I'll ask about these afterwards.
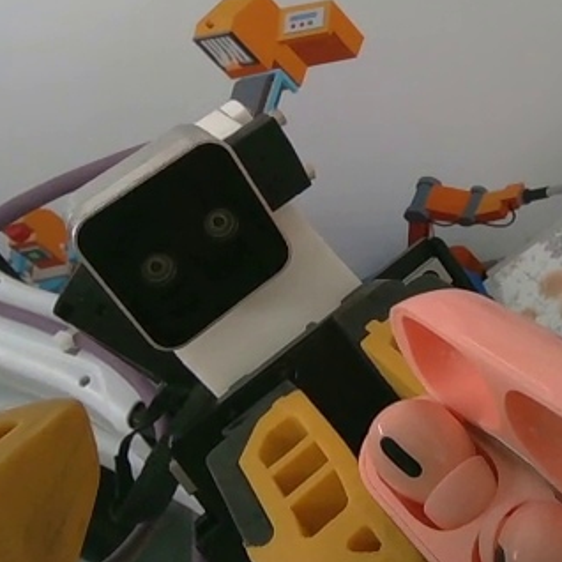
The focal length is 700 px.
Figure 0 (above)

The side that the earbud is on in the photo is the right.
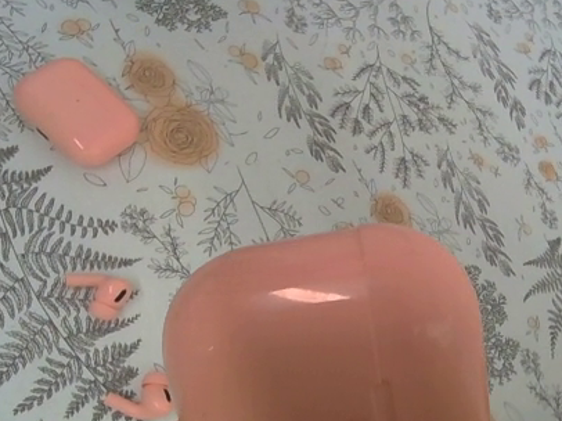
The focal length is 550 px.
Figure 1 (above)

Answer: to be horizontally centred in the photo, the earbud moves right.
